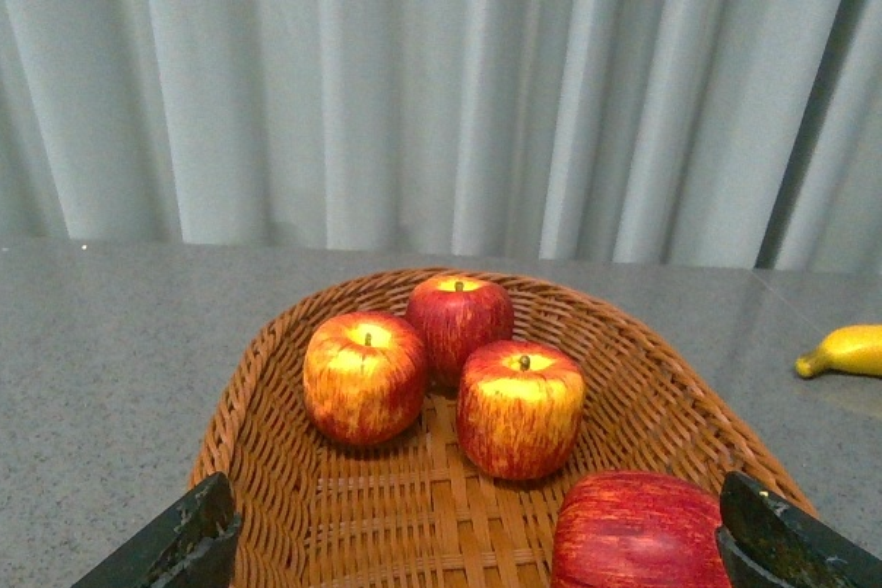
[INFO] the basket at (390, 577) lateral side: left
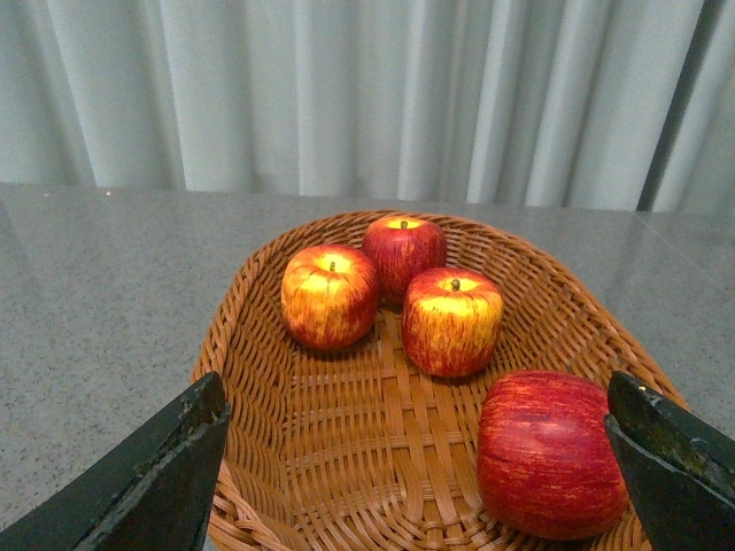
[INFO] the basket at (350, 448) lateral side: left
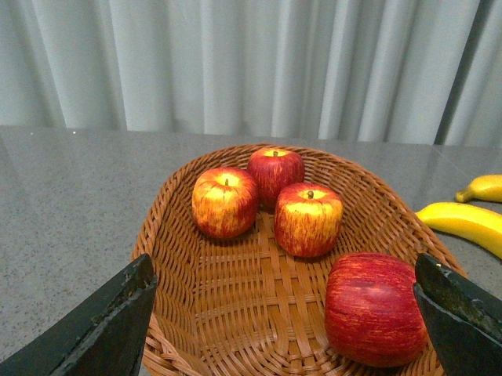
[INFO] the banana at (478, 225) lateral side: right
